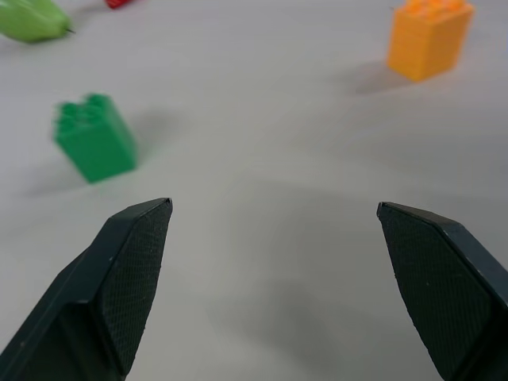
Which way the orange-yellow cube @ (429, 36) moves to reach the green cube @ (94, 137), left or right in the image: left.
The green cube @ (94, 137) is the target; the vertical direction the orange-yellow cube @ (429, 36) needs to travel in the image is down.
